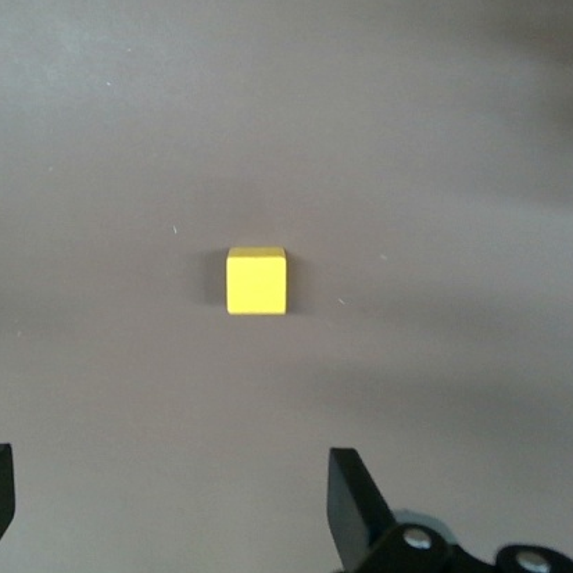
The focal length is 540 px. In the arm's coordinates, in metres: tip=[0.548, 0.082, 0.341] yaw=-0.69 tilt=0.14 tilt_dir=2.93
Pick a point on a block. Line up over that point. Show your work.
Block: pixel (255, 269)
Spot straight below the gripper: (240, 272)
Error right in the picture ~ 0.014 m
Error up in the picture ~ 0.002 m
Picture right, in the arm's axes = (cos(yaw), sin(yaw)) = (cos(-0.69), sin(-0.69)) = (0.771, -0.637)
Picture up, in the arm's axes = (-sin(yaw), cos(yaw)) = (0.637, 0.771)
Move = error right * picture right + error up * picture up = 0.014 * (0.771, -0.637) + 0.002 * (0.637, 0.771) = (0.012, -0.007) m
New position = tip + move = (0.548, 0.082) + (0.012, -0.007) = (0.560, 0.075) m
Length of the move = sqrt(0.012**2 + (-0.007)**2) = 0.014 m
Lined up before the move (within 0.02 m)? 0.014 < 0.02, so yes
